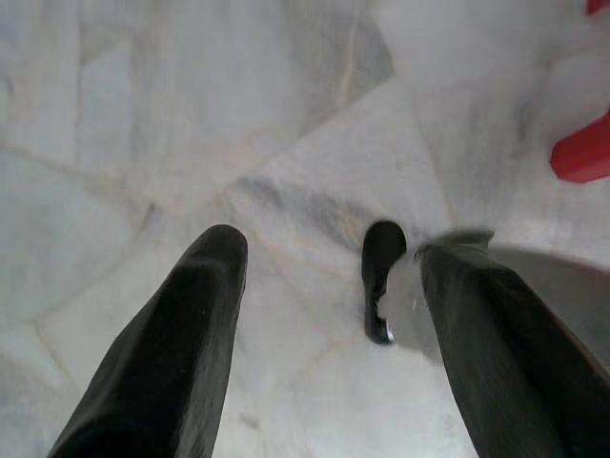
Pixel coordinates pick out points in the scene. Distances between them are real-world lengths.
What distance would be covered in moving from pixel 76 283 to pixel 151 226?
15.9cm

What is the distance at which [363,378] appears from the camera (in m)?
0.63

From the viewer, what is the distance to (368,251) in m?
0.63

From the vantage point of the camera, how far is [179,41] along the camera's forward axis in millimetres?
683

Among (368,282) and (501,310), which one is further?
(368,282)

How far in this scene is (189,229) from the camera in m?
0.66

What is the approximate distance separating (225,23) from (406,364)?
0.66m

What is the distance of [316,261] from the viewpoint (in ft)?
2.11

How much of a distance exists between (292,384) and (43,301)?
444 mm

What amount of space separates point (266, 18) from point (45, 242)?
0.55 meters

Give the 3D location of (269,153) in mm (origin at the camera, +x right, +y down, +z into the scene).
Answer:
(-66, -129, 660)

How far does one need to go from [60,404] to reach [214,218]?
40.2 centimetres

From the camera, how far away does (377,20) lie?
67.3 cm

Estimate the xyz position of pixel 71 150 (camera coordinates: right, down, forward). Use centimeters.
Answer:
(-41.3, -13.8, 67.3)

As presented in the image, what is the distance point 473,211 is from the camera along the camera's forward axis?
642mm

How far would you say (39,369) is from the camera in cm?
64.6

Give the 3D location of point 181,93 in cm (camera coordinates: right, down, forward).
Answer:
(-22.1, -23.6, 67.5)

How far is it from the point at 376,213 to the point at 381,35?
1.022 feet

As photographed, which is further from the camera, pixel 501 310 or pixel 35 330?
pixel 35 330

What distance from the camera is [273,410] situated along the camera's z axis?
631mm
